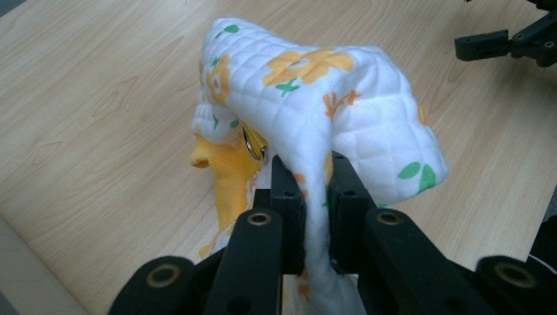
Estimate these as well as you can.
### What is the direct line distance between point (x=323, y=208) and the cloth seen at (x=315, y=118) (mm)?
27

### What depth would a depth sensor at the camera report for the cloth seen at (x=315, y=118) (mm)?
89

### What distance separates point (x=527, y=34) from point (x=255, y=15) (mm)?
267

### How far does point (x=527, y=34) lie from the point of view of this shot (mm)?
235

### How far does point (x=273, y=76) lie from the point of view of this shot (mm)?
103

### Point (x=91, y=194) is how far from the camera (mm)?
260

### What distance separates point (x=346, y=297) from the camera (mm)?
87

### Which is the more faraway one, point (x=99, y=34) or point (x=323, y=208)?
point (x=99, y=34)

